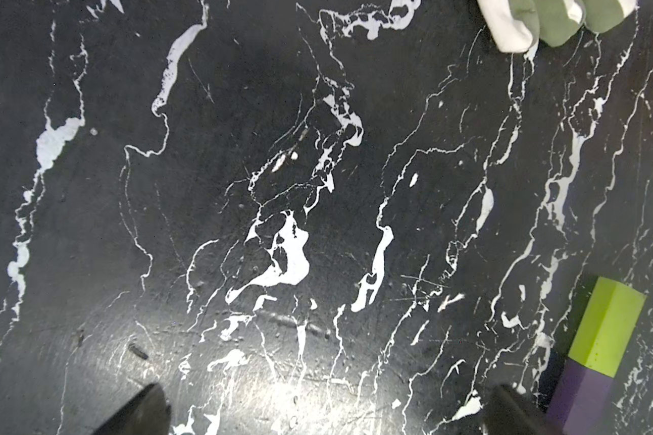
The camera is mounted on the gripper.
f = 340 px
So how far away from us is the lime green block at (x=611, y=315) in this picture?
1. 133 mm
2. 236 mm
2. 236 mm
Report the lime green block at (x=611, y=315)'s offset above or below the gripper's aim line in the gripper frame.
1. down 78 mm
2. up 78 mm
1. down 78 mm
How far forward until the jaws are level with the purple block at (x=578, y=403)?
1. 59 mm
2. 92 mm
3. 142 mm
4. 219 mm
2. 92 mm
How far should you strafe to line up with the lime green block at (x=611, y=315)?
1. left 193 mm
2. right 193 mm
2. right 193 mm
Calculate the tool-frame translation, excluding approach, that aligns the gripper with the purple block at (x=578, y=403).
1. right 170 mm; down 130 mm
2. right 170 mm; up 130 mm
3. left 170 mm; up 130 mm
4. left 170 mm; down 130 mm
1. right 170 mm; down 130 mm
